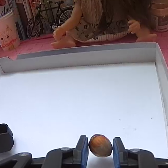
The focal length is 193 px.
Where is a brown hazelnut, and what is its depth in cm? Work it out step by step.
Position in the image: (100, 145)
Opposite edges: (100, 134), (100, 157)
Span in pixels = 157 - 134 = 23 px
Actual span ≈ 1.8 cm
Depth = focal length × actual span / span in pixels = 193 × 1.8 / 23 = 15.1 cm
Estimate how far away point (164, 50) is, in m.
0.335
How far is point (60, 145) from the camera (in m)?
0.198
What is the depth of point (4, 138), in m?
0.172
